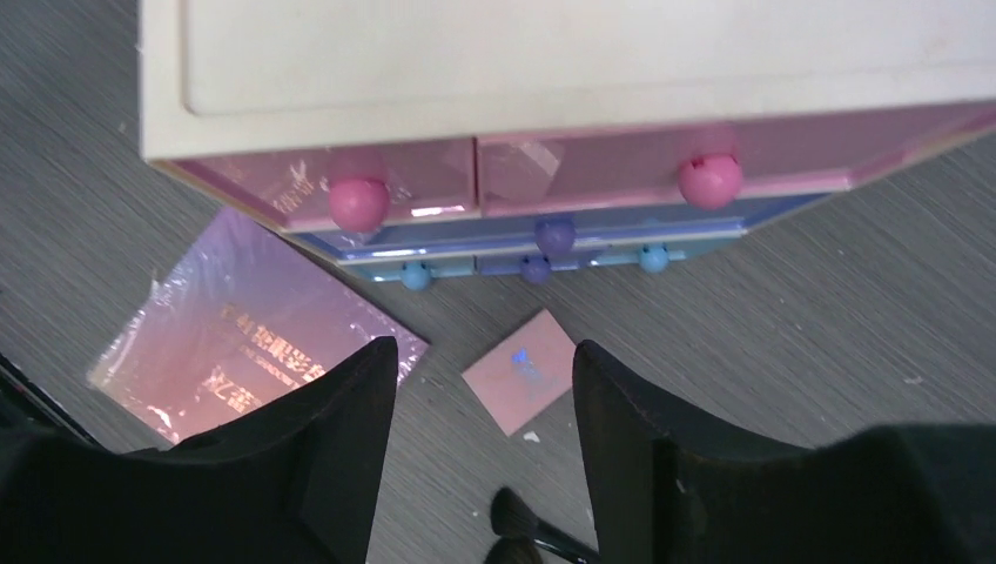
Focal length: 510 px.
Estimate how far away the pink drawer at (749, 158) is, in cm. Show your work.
Actual size ≈ 14.3 cm
Endpoints: (479, 177), (932, 146)
Size in the image = √((932 - 479)² + (177 - 146)²) = 454 px
Depth = focal length × actual size / size in the image = 510 × 14.3 / 454 = 16.1 cm
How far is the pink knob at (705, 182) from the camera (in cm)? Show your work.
Actual size ≈ 1.8 cm
Endpoints: (679, 182), (741, 182)
Size in the image = 741 - 679 = 62 px
Depth = focal length × actual size / size in the image = 510 × 1.8 / 62 = 14.8 cm
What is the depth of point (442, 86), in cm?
12.0
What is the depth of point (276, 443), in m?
0.072
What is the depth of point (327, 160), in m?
0.128
